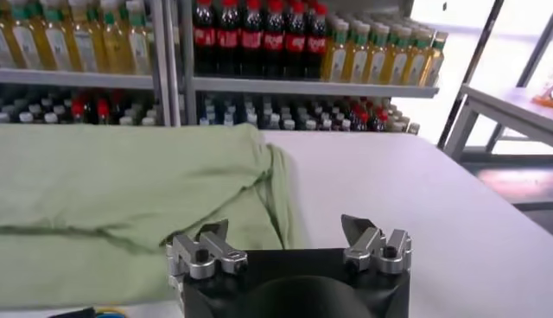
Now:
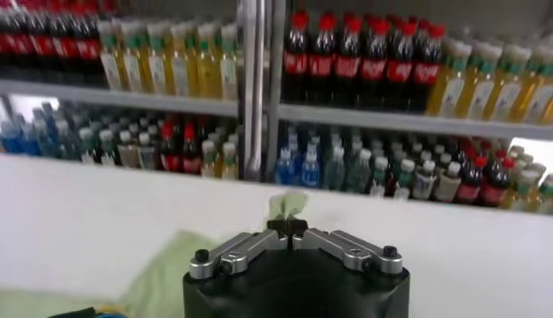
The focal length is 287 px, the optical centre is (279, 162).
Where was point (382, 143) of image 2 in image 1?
[289, 108]
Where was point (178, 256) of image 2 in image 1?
[122, 173]
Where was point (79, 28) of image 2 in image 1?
out of view
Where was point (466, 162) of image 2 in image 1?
[355, 119]
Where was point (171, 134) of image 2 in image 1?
[82, 111]
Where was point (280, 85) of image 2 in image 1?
[192, 58]
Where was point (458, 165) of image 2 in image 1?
[349, 121]
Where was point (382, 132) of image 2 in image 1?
[289, 99]
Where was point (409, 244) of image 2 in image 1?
[291, 152]
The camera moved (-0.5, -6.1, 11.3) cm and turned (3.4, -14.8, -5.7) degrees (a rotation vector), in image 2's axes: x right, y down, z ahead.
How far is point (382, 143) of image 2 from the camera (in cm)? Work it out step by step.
In image 1: (289, 108)
Lens distortion: small
Corrected for the turn = (289, 108) rotated by (-3.4, 14.8, 5.7) degrees = (370, 129)
Shift in y = 129 - 143 = -14 px
Pixels from centre = 129 - 162 = -33 px
Depth = (focal length * move down - pixels from centre * move ahead) / shift = (287 * (-6.1) - (-33) * 11.3) / (-14) = (-1750.7 - (-372.9)) / (-14) = -1377.8 / (-14) = 98.4 cm
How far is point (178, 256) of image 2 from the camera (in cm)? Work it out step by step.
In image 1: (122, 173)
Lens distortion: small
Corrected for the turn = (122, 173) rotated by (-3.4, 14.8, 5.7) degrees = (207, 178)
Shift in y = 178 - 256 = -78 px
Pixels from centre = 178 - 162 = 16 px
Depth = (focal length * move down - pixels from centre * move ahead) / shift = (287 * (-6.1) - 16 * 11.3) / (-78) = (-1750.7 - 180.8) / (-78) = -1931.5 / (-78) = 24.8 cm
